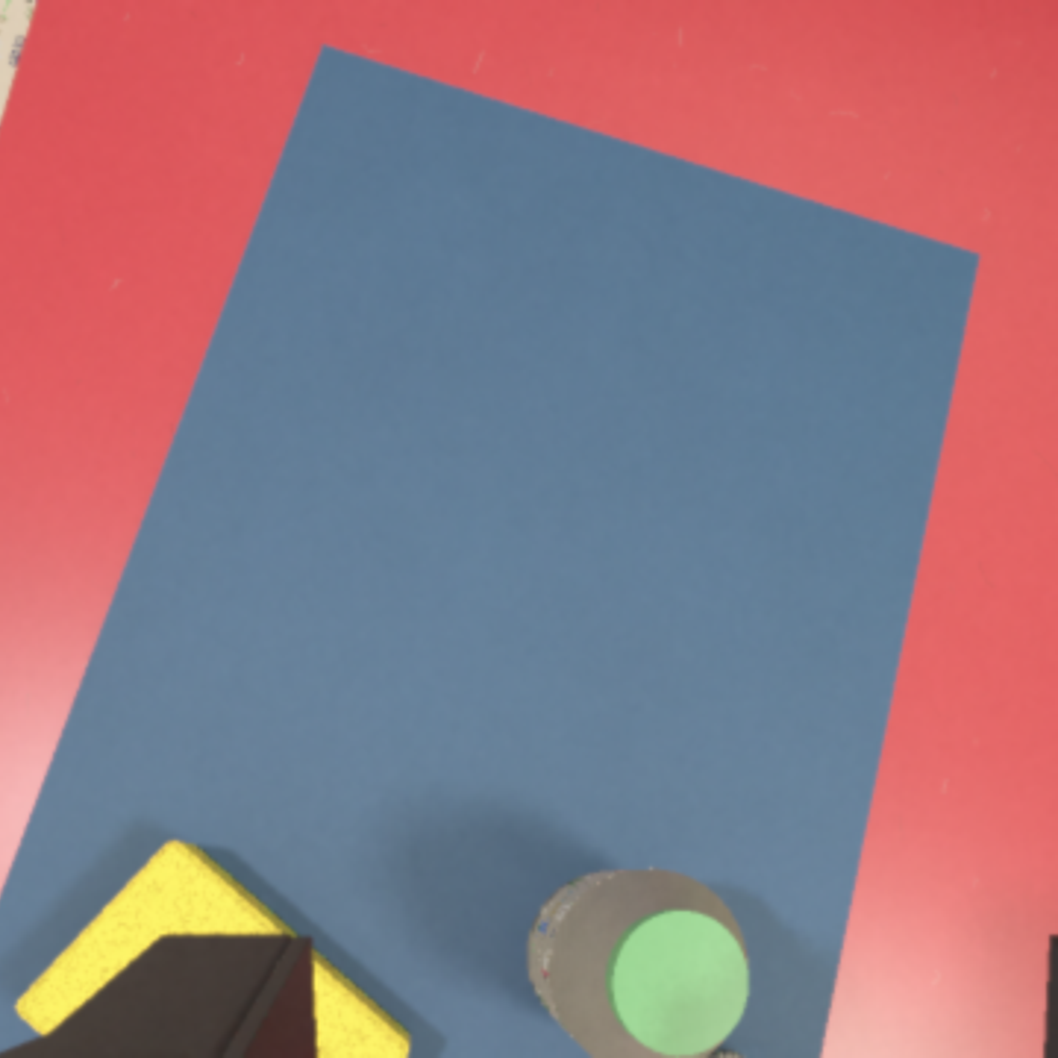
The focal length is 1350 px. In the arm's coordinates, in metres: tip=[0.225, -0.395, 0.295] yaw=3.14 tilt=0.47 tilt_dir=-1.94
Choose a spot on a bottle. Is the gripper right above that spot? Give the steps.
Bottle: pixel (648, 971)
Going straight down, the gripper lands at: (482, 919)
Gap right in the picture ~ 0.031 m
Gap up in the picture ~ -0.008 m
Picture right, in the arm's axes = (cos(yaw), sin(yaw)) = (cos(3.14), sin(3.14)) = (-1.000, 0.002)
Picture up, in the arm's axes = (-sin(yaw), cos(yaw)) = (-0.002, -1.000)
Move = gap right * picture right + gap up * picture up = 0.031 * (-1.000, 0.002) + (-0.008) * (-0.002, -1.000) = (-0.031, 0.008) m
Target = tip + move = (0.225, -0.395) + (-0.031, 0.008) = (0.194, -0.387) m
Length of the move = sqrt((-0.031)**2 + 0.008**2) = 0.032 m
Lined up (within 0.02 m)? 0.032 >= 0.02, so no
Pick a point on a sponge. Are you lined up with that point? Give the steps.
Sponge: pixel (204, 906)
Going straight down, the gripper lands at: (482, 919)
Gap right in the picture ~ -0.077 m
Gap up in the picture ~ 0.005 m
Picture right, in the arm's axes = (cos(yaw), sin(yaw)) = (cos(3.14), sin(3.14)) = (-1.000, 0.002)
Picture up, in the arm's axes = (-sin(yaw), cos(yaw)) = (-0.002, -1.000)
Move = gap right * picture right + gap up * picture up = -0.077 * (-1.000, 0.002) + 0.005 * (-0.002, -1.000) = (0.077, -0.005) m
Target = tip + move = (0.225, -0.395) + (0.077, -0.005) = (0.302, -0.400) m
Length of the move = sqrt(0.077**2 + (-0.005)**2) = 0.077 m
Lined up (within 0.02 m)? 0.077 >= 0.02, so no
